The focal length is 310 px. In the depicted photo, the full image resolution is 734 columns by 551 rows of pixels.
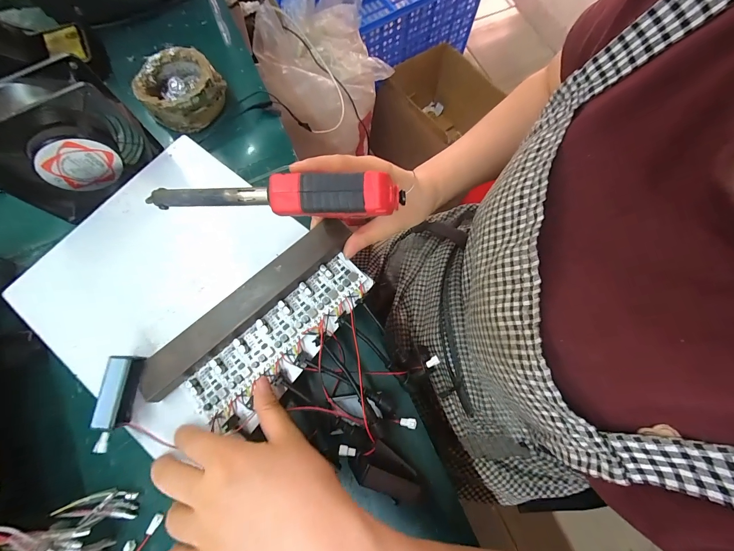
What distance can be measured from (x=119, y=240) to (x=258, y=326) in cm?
16.5

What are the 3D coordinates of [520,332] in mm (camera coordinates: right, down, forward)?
(93, 34, 187)

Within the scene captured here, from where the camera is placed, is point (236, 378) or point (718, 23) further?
point (236, 378)

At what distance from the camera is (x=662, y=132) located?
153 millimetres

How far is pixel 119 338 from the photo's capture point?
268mm

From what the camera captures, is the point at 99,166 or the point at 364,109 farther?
the point at 364,109

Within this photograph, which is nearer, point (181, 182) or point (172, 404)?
point (172, 404)

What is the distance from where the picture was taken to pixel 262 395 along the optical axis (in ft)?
0.771

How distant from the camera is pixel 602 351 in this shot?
0.502ft

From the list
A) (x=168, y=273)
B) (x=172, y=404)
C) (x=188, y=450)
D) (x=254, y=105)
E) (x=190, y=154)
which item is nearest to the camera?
(x=188, y=450)

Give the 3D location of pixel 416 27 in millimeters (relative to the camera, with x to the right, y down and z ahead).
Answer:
(149, -746, 933)

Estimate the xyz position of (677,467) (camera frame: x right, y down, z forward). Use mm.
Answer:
(140, 86, 140)

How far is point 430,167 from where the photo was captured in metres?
0.317

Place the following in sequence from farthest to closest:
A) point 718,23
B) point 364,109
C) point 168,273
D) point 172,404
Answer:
point 364,109, point 168,273, point 172,404, point 718,23

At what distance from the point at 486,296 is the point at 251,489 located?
19.1 cm

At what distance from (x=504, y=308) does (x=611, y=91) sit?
0.138 m

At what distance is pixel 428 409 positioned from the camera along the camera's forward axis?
0.369 metres

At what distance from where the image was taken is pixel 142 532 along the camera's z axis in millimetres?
257

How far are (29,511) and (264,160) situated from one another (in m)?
0.362

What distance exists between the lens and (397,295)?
1.385 feet

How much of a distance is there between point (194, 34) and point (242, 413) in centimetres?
46.0

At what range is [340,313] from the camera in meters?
0.271

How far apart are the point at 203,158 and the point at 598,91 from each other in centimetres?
33.4
